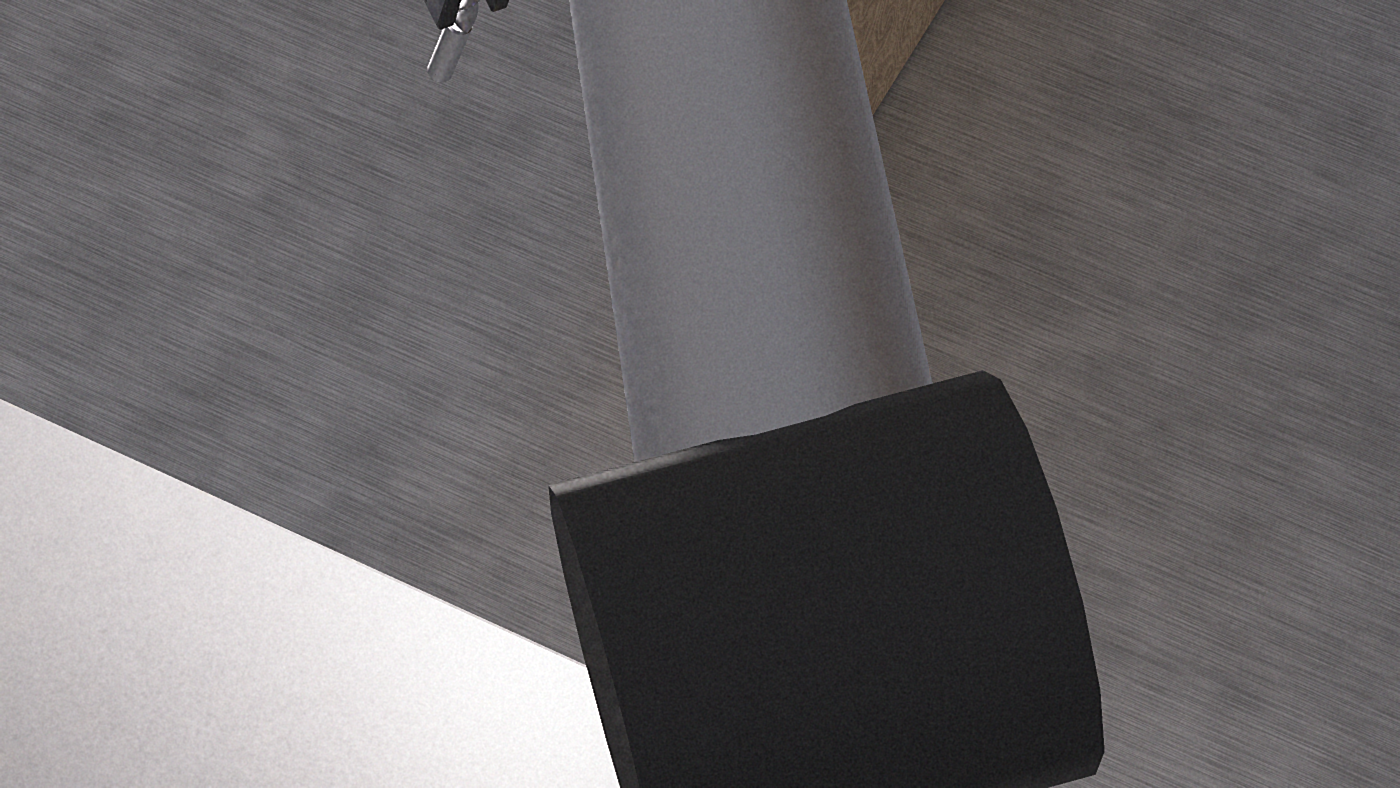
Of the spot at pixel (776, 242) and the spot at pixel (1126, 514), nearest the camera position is the spot at pixel (776, 242).
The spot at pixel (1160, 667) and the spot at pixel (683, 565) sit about 182 cm from each other.
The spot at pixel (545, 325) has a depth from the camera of 275 cm.
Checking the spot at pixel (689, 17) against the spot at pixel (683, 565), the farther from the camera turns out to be the spot at pixel (689, 17).
